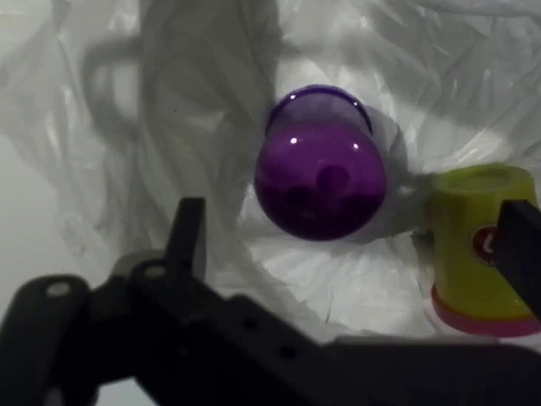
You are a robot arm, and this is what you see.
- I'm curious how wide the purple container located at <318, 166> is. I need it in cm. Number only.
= 4
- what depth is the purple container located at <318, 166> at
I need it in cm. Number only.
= 18
